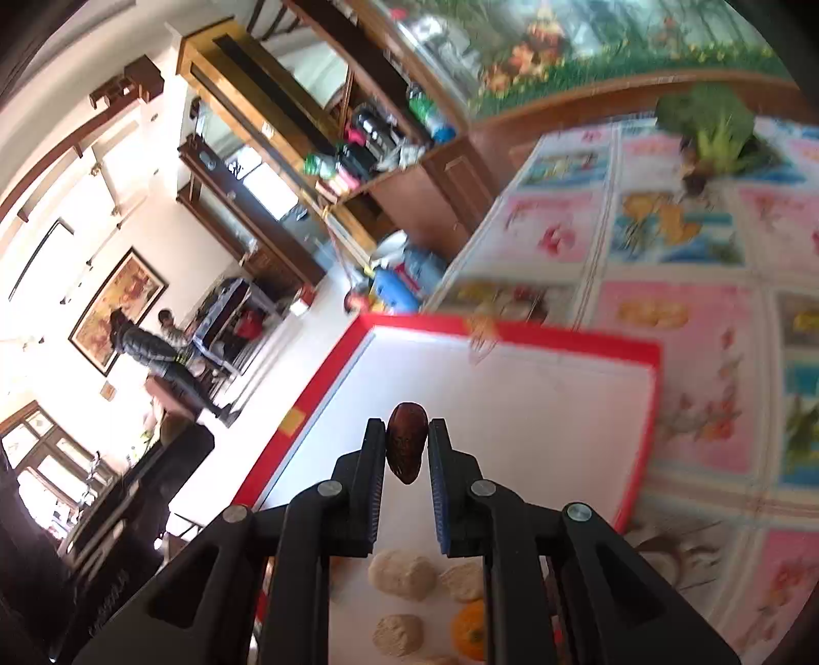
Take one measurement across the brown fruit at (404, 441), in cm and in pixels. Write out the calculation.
Real size ≈ 2.9 cm
Opposite edges: (397, 477), (413, 403)
Size in pixels = √((413 - 397)² + (477 - 403)²) = 76 px
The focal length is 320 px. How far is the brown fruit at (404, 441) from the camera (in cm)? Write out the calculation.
Depth = focal length × real size / size in pixels = 320 × 2.9 / 76 = 12.2 cm
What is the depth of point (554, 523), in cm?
6.6
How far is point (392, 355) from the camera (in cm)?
27.0
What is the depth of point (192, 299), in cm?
384.2
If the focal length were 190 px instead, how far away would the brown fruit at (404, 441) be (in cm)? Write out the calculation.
Depth = focal length × real size / size in pixels = 190 × 2.9 / 76 = 7.2 cm
